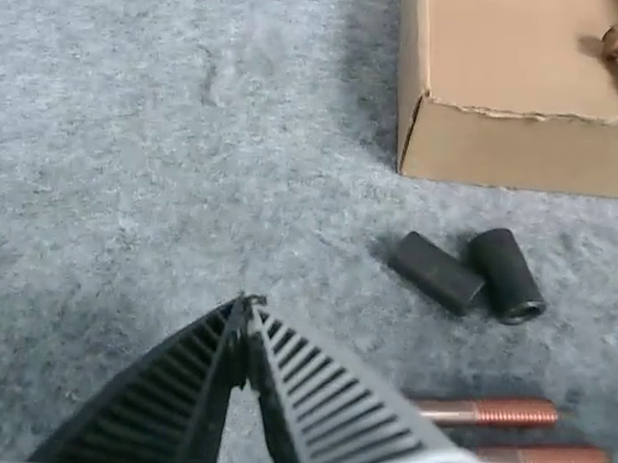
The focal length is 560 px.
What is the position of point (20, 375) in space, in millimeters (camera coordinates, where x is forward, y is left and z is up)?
(198, 104, -52)

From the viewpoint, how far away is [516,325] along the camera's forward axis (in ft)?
0.707

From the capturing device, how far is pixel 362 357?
0.206m

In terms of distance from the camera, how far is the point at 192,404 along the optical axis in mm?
97

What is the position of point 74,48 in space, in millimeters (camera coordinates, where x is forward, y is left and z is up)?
(297, 127, 99)

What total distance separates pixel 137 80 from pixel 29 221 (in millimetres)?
94

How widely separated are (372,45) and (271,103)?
0.070 meters

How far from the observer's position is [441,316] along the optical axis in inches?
8.52

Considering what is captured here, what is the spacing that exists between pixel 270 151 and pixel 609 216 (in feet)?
0.493

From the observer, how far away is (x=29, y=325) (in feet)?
0.687

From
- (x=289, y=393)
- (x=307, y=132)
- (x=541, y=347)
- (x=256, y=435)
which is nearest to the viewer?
(x=289, y=393)

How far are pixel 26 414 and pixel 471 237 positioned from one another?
0.183 m

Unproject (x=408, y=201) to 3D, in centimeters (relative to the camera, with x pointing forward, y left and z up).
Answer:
(24.6, -4.3, 1.3)

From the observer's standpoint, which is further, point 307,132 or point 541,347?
point 307,132

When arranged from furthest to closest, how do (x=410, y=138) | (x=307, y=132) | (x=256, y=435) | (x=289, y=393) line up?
(x=307, y=132) → (x=410, y=138) → (x=256, y=435) → (x=289, y=393)

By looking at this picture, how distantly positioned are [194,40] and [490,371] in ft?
0.734

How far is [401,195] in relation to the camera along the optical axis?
0.248 metres

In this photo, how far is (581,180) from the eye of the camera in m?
0.243

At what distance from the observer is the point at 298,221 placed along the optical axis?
23.8cm

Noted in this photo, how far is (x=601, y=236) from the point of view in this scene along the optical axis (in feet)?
0.785

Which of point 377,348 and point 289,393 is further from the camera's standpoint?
point 377,348

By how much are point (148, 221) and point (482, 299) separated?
140mm

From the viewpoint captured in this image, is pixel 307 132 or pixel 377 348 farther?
pixel 307 132
